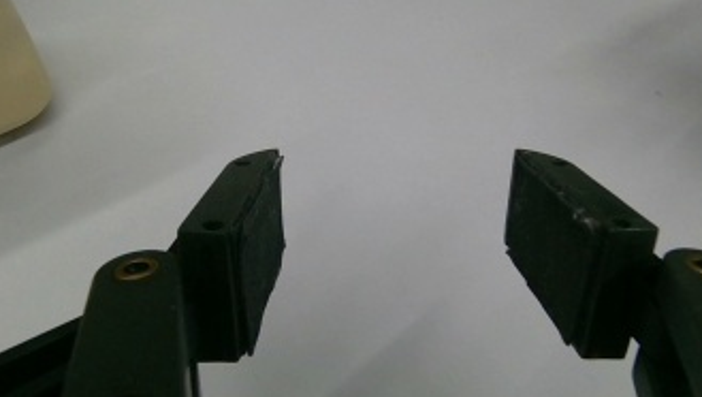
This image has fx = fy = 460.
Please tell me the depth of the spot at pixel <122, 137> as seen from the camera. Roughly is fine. I'd estimate 7 in.
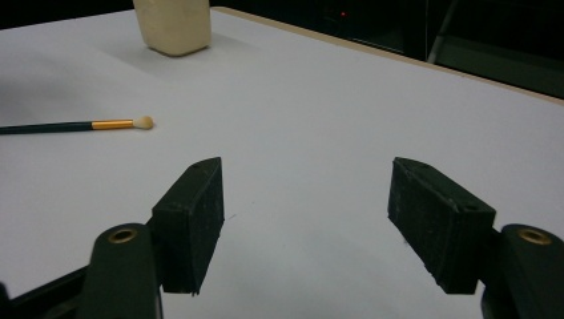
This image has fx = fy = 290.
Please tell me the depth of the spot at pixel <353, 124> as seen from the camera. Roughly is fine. I'd estimate 12 in.
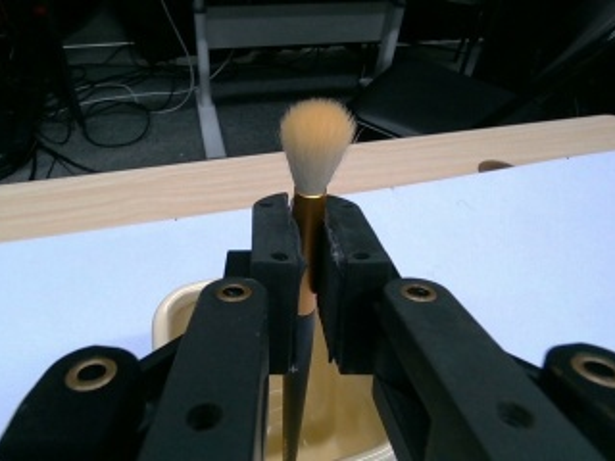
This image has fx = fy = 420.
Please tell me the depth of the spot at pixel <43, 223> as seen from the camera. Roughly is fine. I'd estimate 13 in.
